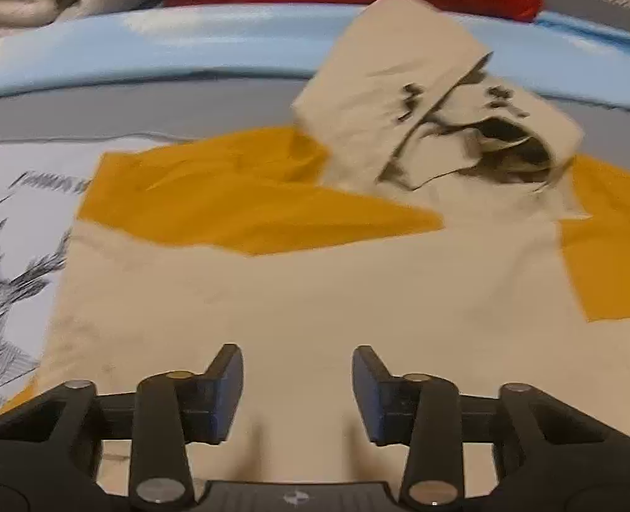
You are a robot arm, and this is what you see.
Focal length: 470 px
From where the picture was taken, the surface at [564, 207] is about 34.6 centimetres away.
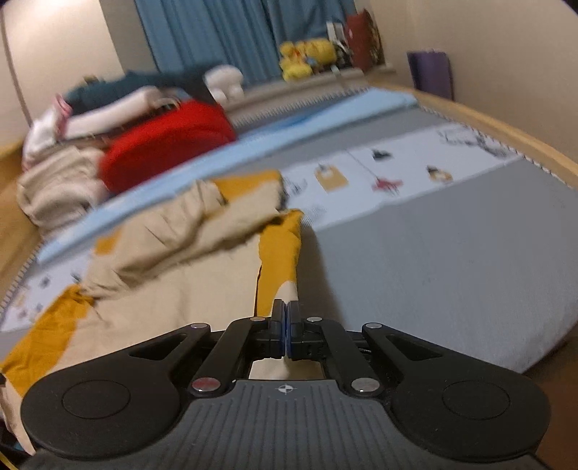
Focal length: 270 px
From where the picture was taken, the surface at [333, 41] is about 128.1 centimetres away.
